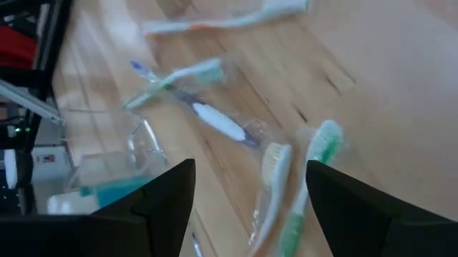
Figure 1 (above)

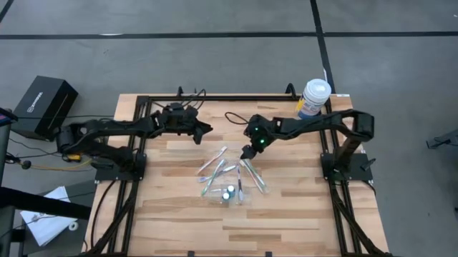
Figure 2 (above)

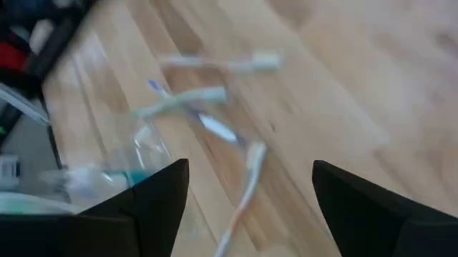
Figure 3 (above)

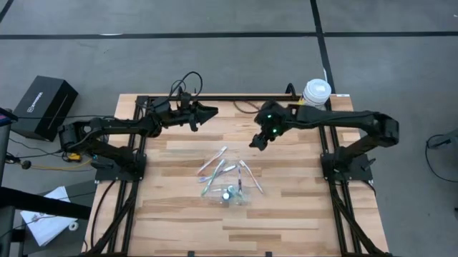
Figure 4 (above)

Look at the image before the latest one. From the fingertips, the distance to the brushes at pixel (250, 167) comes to 6.4 inches.
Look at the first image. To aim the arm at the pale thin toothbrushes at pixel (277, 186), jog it 0.9 inches right and 1.5 inches down.
